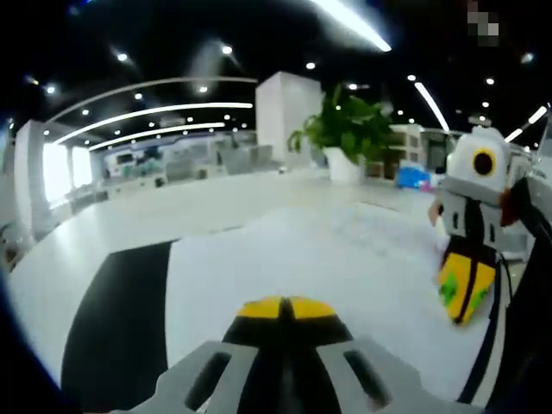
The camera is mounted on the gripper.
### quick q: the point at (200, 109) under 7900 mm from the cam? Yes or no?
yes

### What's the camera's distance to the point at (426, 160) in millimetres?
approximately 3763 mm

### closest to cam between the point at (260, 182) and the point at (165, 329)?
the point at (165, 329)

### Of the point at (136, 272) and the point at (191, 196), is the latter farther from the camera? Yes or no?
yes

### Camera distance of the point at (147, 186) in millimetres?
approximately 1971 mm

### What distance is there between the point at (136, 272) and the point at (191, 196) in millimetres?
approximately 426 mm

